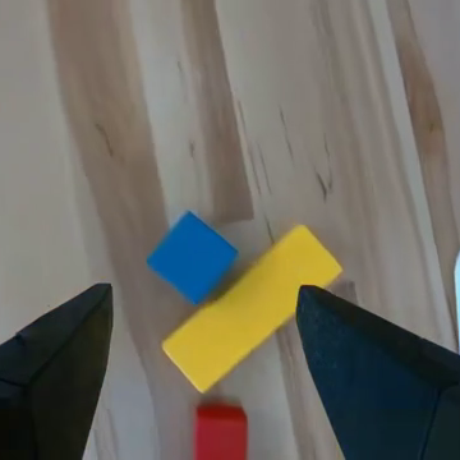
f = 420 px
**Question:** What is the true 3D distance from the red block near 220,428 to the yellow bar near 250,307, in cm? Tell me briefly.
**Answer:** roughly 6.2 cm

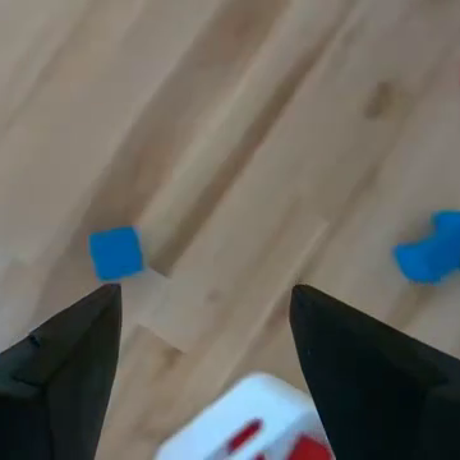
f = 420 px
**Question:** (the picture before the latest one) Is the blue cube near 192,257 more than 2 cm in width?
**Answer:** yes

